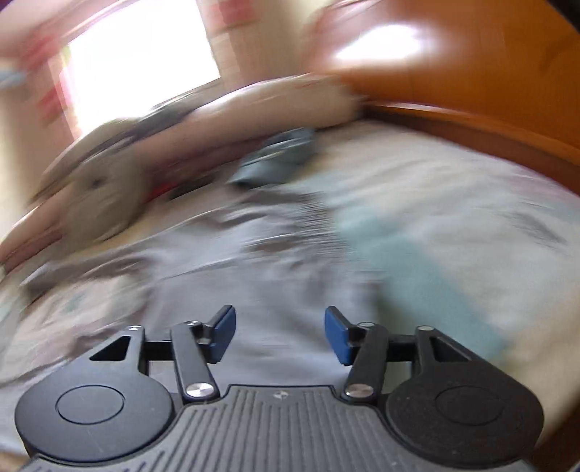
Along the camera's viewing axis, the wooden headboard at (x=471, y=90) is 39 centimetres out.
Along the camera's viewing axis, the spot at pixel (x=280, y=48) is 198 centimetres out.
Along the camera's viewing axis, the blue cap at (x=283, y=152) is 59 centimetres out.
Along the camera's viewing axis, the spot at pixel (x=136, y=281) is 39 centimetres out.
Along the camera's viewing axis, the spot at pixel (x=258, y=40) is 189 centimetres out.
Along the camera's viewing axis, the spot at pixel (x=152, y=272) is 36 centimetres out.
